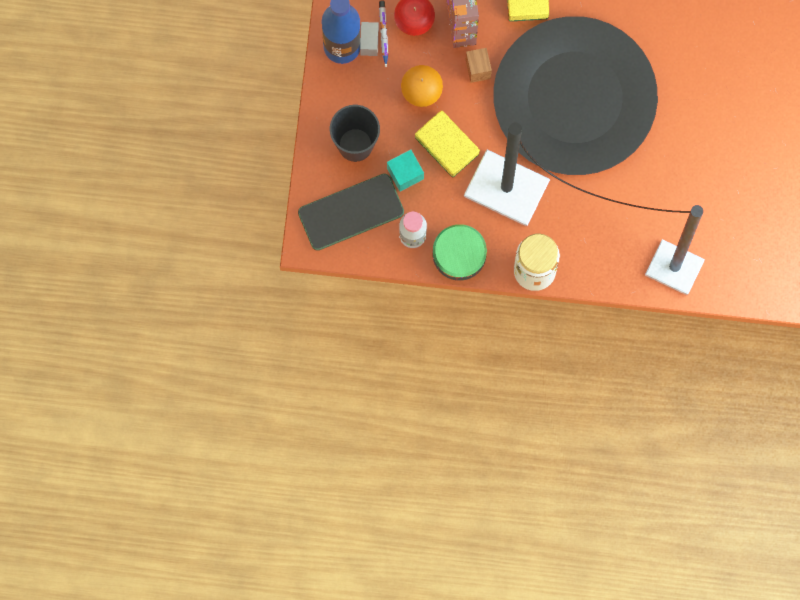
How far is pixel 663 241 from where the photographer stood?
5.196 m

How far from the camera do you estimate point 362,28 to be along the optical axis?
17.195ft

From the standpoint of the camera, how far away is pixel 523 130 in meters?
5.236

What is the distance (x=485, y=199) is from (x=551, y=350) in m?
0.670

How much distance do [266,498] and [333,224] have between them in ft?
2.418

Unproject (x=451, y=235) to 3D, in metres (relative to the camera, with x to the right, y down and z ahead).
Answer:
(0.081, -0.101, 5.176)

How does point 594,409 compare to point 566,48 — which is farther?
point 594,409

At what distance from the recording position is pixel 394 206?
17.102 ft

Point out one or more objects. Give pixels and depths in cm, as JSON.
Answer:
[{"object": "can", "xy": [459, 252], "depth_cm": 517.1}, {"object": "phone", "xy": [350, 212], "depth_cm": 521.1}]

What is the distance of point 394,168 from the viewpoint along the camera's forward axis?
5189 millimetres

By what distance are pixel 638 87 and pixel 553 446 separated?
31.74 inches

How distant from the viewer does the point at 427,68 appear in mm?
5213

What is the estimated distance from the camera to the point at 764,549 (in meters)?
5.747

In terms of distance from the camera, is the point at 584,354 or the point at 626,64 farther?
the point at 584,354

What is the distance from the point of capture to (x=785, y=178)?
5232 mm

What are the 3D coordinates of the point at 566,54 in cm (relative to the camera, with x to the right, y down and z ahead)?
(26.6, -39.2, 526.8)

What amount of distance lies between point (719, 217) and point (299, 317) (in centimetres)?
92.9

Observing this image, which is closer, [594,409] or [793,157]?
[793,157]
